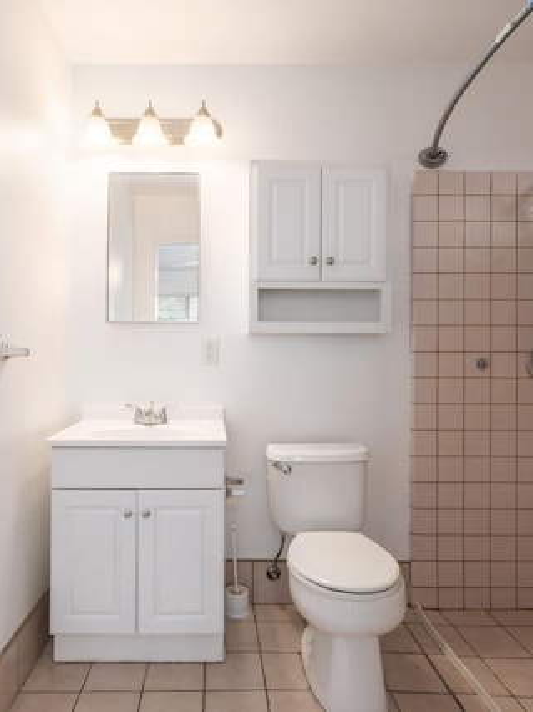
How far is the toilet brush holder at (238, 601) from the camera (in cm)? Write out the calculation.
Opposite edges: (238, 583), (238, 619)
Actual size ≈ 15.1 cm
Apparent size = 619 - 583 = 36 px
Focal length ≈ 490 px
Distance from the camera = focal length * actual size / apparent size = 490 * 15.1 / 36 = 205.5 cm
